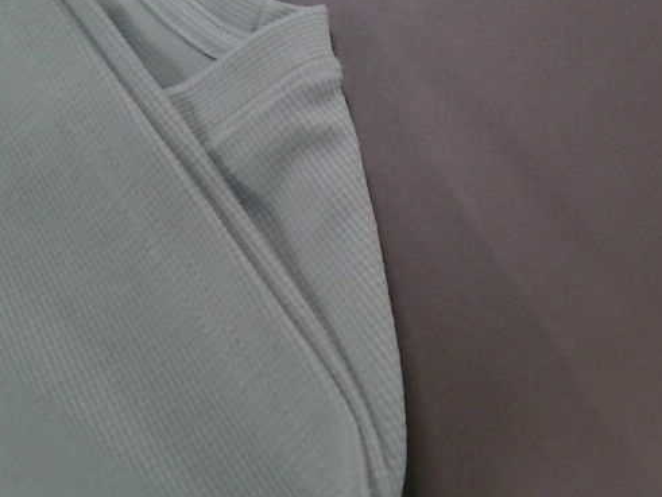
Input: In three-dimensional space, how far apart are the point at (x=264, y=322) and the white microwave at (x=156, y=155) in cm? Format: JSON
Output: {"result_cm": null}
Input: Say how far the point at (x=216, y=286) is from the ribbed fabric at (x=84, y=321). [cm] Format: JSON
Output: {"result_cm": 4.1}
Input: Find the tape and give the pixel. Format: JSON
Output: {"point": null}
